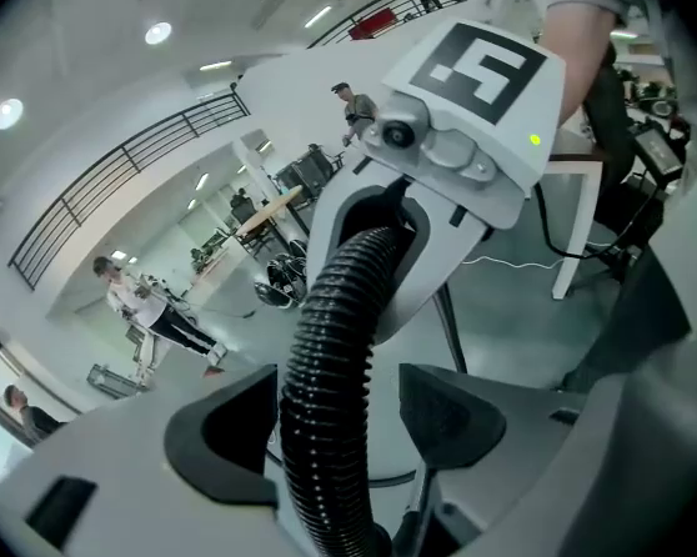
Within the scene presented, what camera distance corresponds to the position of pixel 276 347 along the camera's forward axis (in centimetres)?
149.0

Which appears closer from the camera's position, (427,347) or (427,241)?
(427,241)

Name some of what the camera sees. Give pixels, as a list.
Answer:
- hose (330,335)

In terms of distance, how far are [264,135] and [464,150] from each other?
242.19 inches

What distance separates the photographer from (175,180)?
9.354 feet

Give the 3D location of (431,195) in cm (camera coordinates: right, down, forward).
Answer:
(5.4, -5.3, 11.1)

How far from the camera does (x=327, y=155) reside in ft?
12.45

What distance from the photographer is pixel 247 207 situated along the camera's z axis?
3129 millimetres

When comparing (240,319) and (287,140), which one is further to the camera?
(287,140)

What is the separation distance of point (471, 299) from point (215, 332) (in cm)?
290.5

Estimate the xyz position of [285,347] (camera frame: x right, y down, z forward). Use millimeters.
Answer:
(-513, 573, 1447)

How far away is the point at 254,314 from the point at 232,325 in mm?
413

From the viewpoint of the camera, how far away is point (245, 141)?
381.5 cm

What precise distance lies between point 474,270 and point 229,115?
235.45 inches

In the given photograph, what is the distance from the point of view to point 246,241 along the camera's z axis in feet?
10.39

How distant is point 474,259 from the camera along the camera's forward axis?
1.18 metres

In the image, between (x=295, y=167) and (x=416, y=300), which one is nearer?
(x=416, y=300)

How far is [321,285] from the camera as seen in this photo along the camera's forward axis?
109 millimetres
